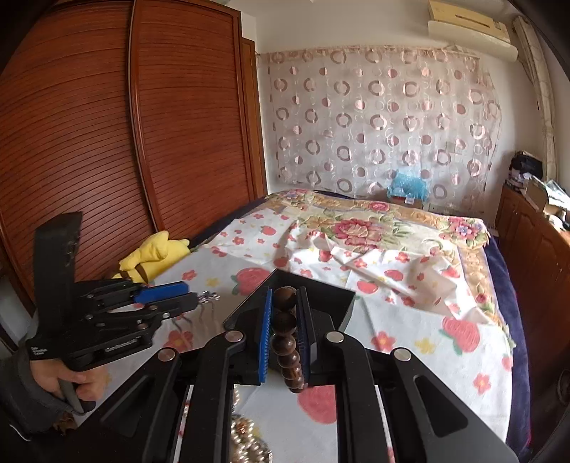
line length the surface at (439, 307) to the surface at (334, 281)	38 centimeters
the surface at (203, 224) depth	112 centimeters
the surface at (314, 157) distance from lens	206 centimeters
distance the surface at (200, 203) to the surface at (314, 157)	138 centimeters
point-to-point distance the surface at (203, 224)–the surface at (198, 104)	64 centimeters
